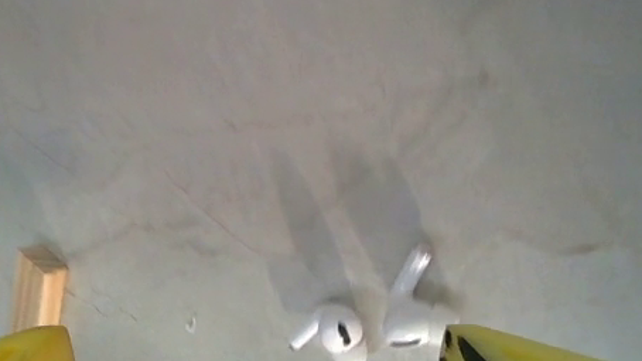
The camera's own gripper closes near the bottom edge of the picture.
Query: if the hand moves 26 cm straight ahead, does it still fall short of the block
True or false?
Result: false
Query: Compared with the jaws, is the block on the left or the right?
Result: left
